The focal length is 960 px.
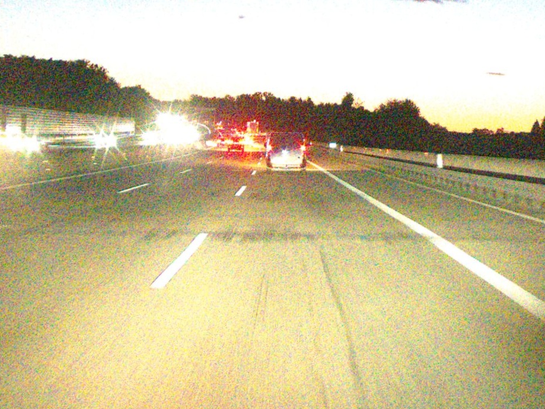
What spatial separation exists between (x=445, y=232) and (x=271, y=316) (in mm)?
9087

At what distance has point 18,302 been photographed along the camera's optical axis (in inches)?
372

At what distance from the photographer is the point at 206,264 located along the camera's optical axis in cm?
1246

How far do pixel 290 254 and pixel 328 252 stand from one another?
1.96 feet

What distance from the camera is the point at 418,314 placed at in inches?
354

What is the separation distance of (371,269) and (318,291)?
2013 millimetres

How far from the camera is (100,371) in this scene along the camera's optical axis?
6623mm

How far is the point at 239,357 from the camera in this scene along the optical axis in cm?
708

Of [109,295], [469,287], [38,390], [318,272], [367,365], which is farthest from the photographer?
[318,272]

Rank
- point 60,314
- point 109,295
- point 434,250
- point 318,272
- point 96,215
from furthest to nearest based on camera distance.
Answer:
1. point 96,215
2. point 434,250
3. point 318,272
4. point 109,295
5. point 60,314

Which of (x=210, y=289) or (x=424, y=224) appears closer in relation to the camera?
(x=210, y=289)

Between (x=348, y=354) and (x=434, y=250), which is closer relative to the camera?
(x=348, y=354)

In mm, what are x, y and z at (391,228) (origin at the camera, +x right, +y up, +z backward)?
(2243, -432, -17961)

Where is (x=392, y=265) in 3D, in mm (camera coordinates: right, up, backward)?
(1561, -756, -12465)

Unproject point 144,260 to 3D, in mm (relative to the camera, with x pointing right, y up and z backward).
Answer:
(-1675, -699, -12731)

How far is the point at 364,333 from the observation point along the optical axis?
26.3 feet

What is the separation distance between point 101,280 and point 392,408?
19.0 ft

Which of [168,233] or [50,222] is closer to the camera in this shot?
[168,233]

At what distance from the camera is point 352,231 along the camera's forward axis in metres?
17.1

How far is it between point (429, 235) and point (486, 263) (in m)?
3.63

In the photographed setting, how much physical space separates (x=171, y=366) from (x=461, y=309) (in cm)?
352

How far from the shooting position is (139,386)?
6.24 meters

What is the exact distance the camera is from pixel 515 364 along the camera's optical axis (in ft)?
22.8
